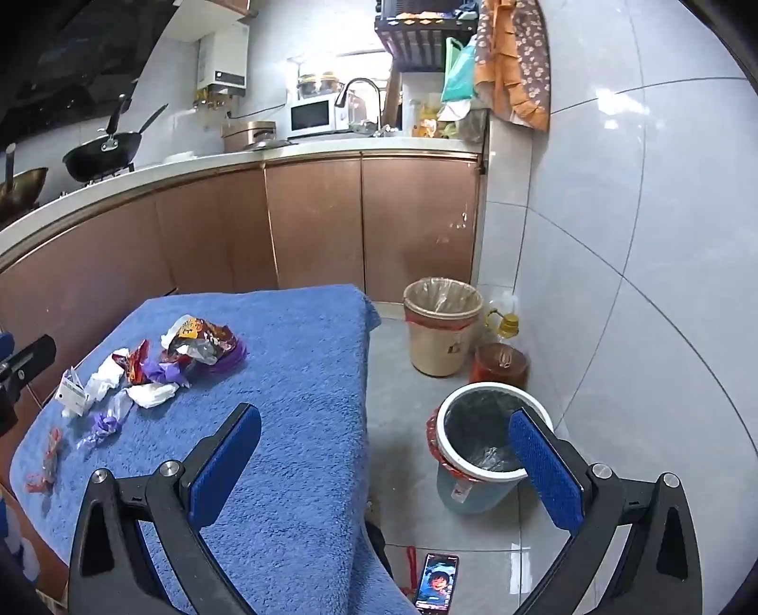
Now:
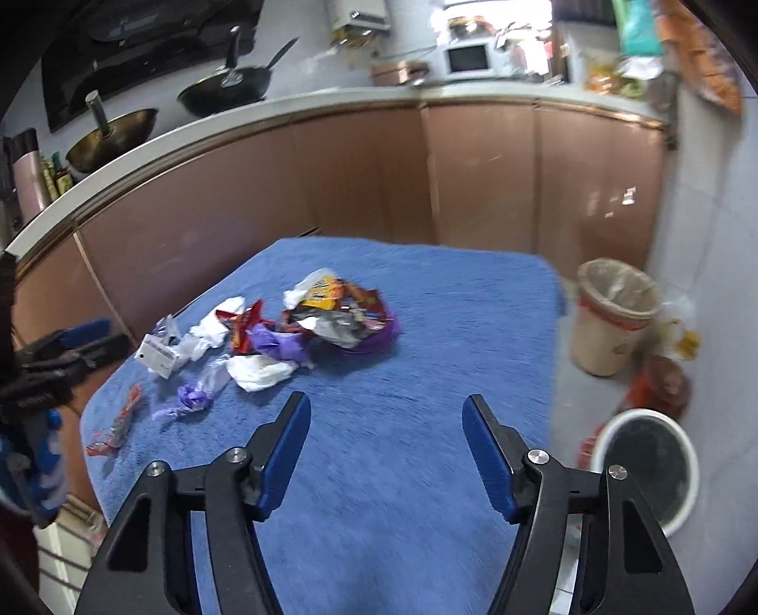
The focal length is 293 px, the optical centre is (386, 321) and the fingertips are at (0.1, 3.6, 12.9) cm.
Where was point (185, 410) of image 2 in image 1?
[102, 434]
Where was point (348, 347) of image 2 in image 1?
[211, 363]
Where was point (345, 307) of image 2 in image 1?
[205, 335]
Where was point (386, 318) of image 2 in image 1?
[235, 342]
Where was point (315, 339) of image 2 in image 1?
[188, 365]
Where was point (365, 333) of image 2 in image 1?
[222, 353]
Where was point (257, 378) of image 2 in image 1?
[152, 397]
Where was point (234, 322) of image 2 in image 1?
[129, 359]
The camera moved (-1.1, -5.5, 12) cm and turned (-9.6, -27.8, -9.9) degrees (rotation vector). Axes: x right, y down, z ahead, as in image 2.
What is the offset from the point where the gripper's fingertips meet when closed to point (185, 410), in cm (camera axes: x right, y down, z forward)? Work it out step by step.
In image 1: (102, 434)
Lens distortion: too large to triangulate
Depth ≈ 24.7 cm
Right of the camera ≈ -21.4 cm
Down from the camera ≈ 9.5 cm
From the fingertips = (right, down, depth) - fingertips = (-21.4, 9.5, 24.7) - (0.1, 3.6, 12.9) = (-21.5, 5.9, 11.8) cm
Between the fingers? no
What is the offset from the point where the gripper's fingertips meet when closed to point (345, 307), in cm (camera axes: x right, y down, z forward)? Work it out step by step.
In image 1: (205, 335)
Lens distortion: large, but it has little effect on this depth
Corrected for the turn = (205, 335) rotated by (9.6, 27.8, 9.9) degrees = (369, 271)
Shift in y = 271 - 307 = -36 px
Pixels from centre = 271 - 321 = -50 px
Depth = (focal length × move down - pixels from centre × move ahead) / shift = (293 × (-5.5) - (-50) × 12) / (-36) = (-1611.5 - (-600)) / (-36) = -1011.5 / (-36) = 28.1 cm
Right of the camera = (x - centre x) × depth / focal length = (345 - 386) × 28.1 / 293 = -3.9 cm
Down from the camera = (y - centre y) × depth / focal length = (307 - 321) × 28.1 / 293 = -1.3 cm
From the fingertips = (right, down, depth) - fingertips = (-3.9, -1.3, 28.1) - (0.1, 3.6, 12.9) = (-4.0, -4.9, 15.2) cm
Between the fingers? no
